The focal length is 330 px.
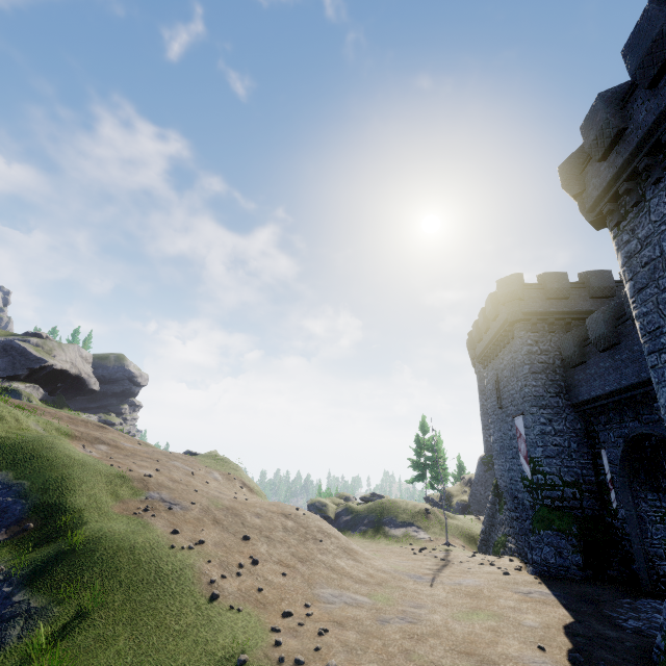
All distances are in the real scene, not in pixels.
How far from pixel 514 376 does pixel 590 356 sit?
549 centimetres

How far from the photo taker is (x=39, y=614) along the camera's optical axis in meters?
9.01

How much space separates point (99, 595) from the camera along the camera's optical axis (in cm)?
958

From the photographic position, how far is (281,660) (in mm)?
8164

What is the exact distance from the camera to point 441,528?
2748 centimetres

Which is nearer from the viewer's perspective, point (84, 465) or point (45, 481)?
point (45, 481)

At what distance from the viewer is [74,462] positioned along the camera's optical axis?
1731cm

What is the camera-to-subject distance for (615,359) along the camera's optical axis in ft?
51.8

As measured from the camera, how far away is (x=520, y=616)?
1148 cm

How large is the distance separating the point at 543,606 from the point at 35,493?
21.0 meters

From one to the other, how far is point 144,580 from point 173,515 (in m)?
4.84

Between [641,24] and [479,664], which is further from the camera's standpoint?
[641,24]

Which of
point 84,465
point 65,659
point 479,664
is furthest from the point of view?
point 84,465

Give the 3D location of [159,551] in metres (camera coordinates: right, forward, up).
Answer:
(-6.25, 12.01, -7.86)

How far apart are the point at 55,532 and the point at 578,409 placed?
1009 inches

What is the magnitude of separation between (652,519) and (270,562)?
17.4 m

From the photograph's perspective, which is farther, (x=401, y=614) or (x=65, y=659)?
(x=401, y=614)

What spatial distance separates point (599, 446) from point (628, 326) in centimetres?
717

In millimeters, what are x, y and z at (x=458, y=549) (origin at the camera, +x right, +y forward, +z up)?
(8714, 23141, -15078)

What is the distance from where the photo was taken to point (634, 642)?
10.0m

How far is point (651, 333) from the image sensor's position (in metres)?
10.6

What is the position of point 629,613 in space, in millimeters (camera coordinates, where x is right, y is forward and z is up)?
(10954, 12320, -10376)

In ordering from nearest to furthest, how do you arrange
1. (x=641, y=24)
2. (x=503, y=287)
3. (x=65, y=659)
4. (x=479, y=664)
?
1. (x=65, y=659)
2. (x=479, y=664)
3. (x=641, y=24)
4. (x=503, y=287)
